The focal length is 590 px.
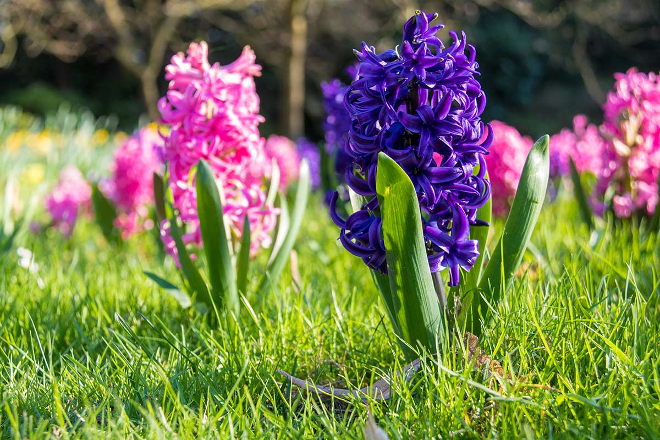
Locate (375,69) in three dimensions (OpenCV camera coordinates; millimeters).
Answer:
(92, -305, 1200)

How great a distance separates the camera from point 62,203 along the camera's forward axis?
12.1ft

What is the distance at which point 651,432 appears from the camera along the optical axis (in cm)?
98

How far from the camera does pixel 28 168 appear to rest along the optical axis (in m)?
5.95

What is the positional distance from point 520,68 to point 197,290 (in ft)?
47.8

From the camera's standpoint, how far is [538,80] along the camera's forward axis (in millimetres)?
15609

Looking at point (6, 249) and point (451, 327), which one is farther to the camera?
point (6, 249)

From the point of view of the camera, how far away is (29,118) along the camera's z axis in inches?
399

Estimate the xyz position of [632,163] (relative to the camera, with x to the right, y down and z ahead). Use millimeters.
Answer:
(1330, -248, 2609)

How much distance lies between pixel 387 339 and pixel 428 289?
1.30 feet

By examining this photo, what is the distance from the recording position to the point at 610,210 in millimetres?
2748

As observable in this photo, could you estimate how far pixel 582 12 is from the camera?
11.7 meters

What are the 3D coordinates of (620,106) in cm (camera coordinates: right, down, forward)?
(128, -50, 262)

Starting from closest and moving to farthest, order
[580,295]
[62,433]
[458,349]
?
[62,433] → [458,349] → [580,295]

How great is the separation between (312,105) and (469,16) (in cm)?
445

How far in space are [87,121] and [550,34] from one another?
12126 millimetres

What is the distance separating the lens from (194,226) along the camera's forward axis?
207 centimetres

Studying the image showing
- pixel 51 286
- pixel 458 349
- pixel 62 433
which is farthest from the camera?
pixel 51 286

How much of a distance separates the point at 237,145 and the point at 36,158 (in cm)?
527

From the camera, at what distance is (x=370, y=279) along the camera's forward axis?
2320 millimetres

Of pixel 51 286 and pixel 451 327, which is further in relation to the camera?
pixel 51 286

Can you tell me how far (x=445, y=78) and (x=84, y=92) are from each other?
17786mm

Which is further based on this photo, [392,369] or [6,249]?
[6,249]
